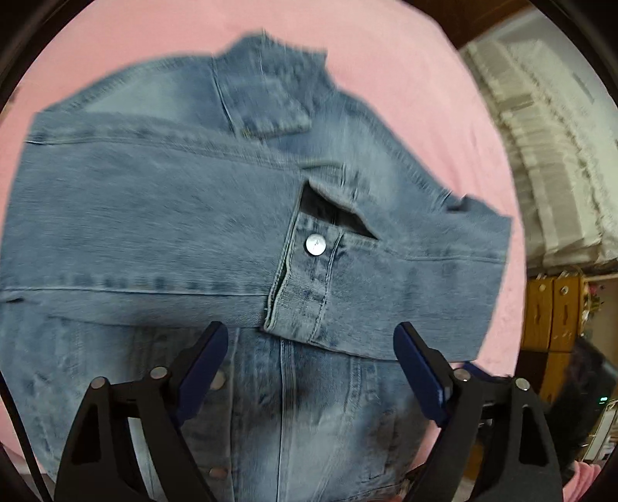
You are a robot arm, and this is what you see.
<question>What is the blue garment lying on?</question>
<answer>a pink surface</answer>
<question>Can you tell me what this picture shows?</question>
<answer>A blue denim jacket with a sleeve folded across it lies on a pink surface, with dark gripper fingers reaching in from the bottom.</answer>
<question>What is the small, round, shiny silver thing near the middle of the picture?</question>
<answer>a button</answer>
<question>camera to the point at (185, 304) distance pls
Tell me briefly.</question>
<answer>From the lens, the point at (185, 304) is about 6.4 inches away.</answer>
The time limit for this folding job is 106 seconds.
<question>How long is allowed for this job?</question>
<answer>The job is allowed 106 seconds.</answer>
